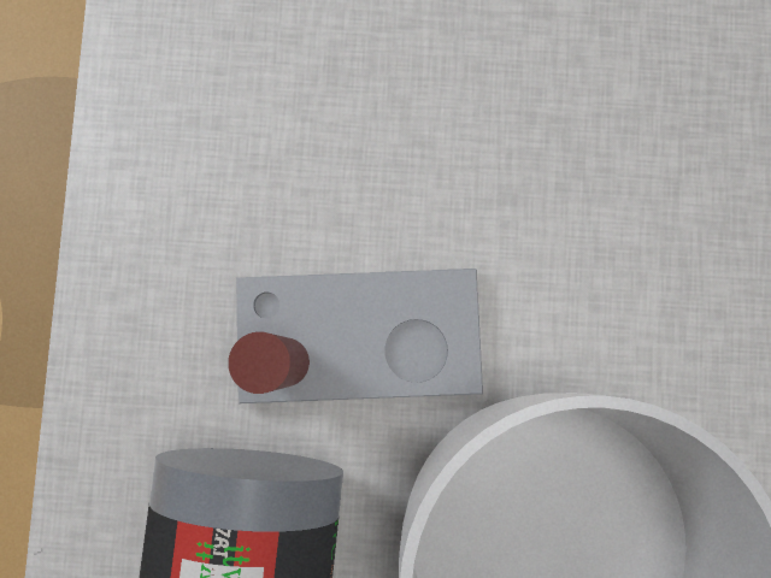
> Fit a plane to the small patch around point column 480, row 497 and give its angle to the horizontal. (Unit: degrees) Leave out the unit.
0
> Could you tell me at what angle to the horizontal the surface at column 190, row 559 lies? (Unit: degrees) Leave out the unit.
18
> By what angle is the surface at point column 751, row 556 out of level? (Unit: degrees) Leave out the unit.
89
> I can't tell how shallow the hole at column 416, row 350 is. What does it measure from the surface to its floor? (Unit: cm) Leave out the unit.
0.4
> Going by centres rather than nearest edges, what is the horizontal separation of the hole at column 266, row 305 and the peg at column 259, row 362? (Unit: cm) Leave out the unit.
2.3
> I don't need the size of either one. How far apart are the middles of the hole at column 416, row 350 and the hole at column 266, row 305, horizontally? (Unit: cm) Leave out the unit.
5.9
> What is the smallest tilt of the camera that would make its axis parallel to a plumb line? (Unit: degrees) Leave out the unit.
6
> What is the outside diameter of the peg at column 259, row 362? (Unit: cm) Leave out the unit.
1.9
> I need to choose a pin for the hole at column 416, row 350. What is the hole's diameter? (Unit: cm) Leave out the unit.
2.4
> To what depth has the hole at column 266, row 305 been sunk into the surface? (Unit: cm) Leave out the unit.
0.4
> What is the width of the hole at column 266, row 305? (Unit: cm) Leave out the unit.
1.0
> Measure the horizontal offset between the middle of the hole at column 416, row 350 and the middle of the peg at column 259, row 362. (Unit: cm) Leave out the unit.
5.0
